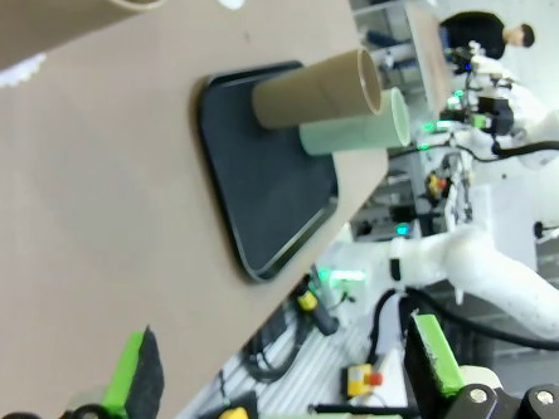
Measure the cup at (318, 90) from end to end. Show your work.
Actual size: about 17.3 cm
Endpoints: (252, 104), (379, 78)
Apparent size = sqrt((379 - 252)^2 + (104 - 78)^2) = 130 px
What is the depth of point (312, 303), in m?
0.91
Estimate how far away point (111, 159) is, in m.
0.39
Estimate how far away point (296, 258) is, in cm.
65.5
